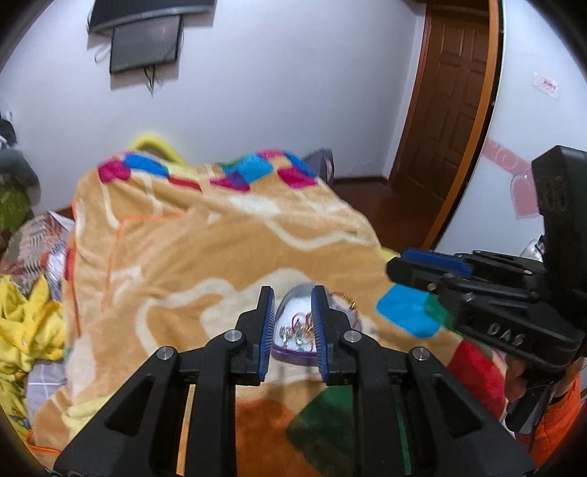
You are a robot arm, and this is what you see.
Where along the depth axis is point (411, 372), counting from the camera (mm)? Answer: ~58 mm
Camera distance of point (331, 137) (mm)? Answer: ~1625 mm
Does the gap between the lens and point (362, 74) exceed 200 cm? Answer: no
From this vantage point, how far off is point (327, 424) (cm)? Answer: ~15.9 cm
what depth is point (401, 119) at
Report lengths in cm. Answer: ~174.8 cm
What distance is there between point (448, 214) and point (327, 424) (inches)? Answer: ~47.2 in
